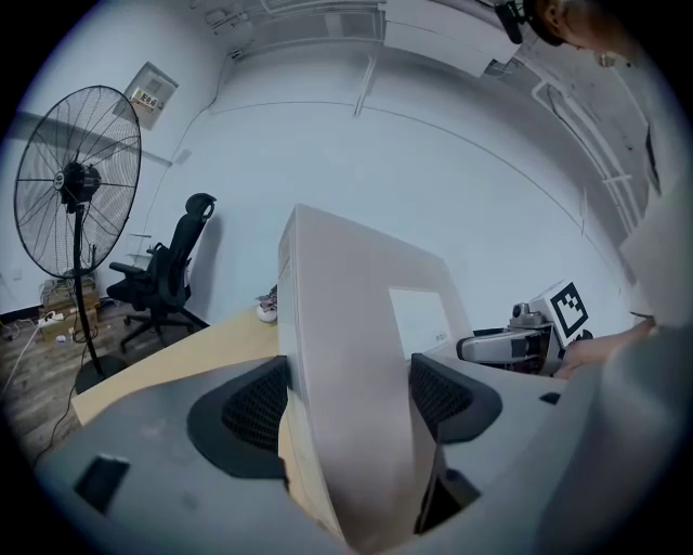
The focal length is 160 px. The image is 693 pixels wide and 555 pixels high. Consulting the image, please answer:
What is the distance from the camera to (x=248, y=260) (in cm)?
106.5

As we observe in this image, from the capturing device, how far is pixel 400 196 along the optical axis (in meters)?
0.939

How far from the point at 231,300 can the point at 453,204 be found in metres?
1.739

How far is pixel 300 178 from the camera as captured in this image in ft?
3.212

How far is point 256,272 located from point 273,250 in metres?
0.208

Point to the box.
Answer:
(352, 370)

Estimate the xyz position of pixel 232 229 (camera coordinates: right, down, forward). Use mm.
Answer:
(-869, -357, 1054)

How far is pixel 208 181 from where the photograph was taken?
103.2cm

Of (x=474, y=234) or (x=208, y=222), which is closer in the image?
(x=474, y=234)

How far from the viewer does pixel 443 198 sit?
915 mm

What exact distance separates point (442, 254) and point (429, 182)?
475mm

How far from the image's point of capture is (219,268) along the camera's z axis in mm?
1091

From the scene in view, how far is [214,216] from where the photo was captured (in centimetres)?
105.7

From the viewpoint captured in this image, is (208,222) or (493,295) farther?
(208,222)

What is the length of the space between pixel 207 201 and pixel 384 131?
1292mm

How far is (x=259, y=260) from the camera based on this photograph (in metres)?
1.058

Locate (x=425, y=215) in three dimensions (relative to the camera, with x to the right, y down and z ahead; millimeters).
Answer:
(483, -387, 936)
